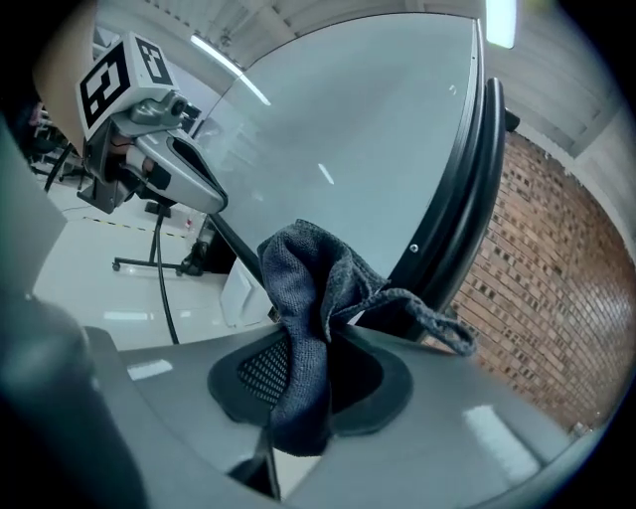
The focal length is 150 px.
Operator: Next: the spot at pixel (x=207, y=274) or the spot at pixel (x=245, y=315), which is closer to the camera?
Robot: The spot at pixel (x=245, y=315).
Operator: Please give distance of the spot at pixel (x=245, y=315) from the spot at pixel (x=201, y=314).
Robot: 28.2 centimetres.
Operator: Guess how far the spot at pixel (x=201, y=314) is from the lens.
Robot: 74.1 centimetres.
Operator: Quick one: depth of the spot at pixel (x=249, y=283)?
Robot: 79.6 centimetres.
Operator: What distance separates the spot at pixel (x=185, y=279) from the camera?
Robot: 84.0 centimetres.
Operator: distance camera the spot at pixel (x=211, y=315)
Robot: 78.4 centimetres.
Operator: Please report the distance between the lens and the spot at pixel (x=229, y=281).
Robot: 88.5 centimetres.
